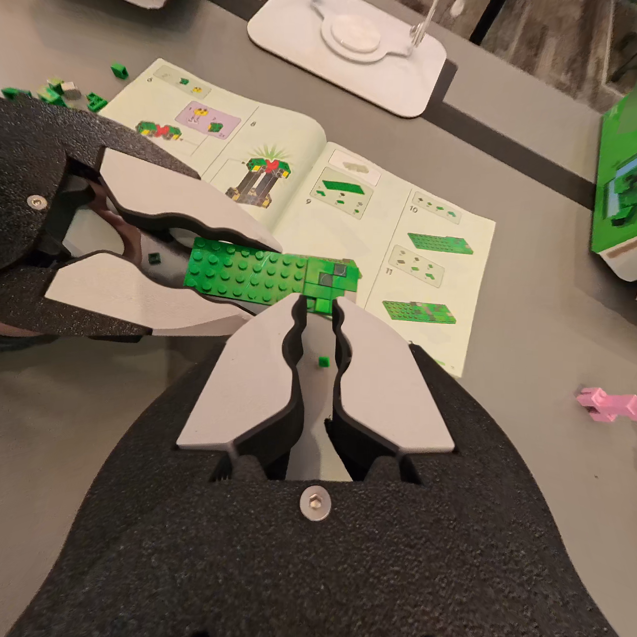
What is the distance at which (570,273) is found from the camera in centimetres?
28.7

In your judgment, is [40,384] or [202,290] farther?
[40,384]

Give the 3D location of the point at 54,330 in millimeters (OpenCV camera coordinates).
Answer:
(-108, 5, 109)

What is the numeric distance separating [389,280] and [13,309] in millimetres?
233

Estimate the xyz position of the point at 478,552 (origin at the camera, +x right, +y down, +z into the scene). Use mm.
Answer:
(26, 38, 43)

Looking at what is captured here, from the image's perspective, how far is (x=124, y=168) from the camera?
12.4cm

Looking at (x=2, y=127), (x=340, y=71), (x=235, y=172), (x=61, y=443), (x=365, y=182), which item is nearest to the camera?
(x=2, y=127)

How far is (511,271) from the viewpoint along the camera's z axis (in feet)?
0.900

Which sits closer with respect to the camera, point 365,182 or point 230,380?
point 230,380

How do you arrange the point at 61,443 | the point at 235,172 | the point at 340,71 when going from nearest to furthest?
the point at 61,443
the point at 235,172
the point at 340,71

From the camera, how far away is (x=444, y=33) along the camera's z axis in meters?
0.379

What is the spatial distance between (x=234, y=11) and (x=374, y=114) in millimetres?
209

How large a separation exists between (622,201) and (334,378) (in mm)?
368

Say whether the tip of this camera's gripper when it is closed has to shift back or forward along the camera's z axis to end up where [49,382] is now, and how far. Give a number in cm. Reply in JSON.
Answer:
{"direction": "forward", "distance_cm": 3.5}

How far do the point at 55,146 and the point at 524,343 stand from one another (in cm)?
34.8

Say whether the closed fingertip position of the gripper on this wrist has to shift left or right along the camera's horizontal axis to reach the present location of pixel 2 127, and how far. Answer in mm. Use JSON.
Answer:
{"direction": "left", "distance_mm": 124}

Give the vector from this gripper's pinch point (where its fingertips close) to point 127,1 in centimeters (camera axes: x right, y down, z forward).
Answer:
(-20.8, -33.4, 14.7)

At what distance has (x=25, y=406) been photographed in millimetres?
172

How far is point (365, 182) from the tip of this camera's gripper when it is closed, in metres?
0.188

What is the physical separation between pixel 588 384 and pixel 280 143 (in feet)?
1.199

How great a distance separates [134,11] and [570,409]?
1.945 ft

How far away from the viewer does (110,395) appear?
182mm

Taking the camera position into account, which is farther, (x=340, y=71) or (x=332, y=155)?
(x=340, y=71)

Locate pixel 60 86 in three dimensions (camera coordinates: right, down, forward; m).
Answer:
(-0.228, -0.206, 0.236)

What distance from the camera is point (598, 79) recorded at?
68.24 inches

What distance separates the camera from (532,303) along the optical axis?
0.267 meters

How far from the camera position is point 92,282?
11.6 cm
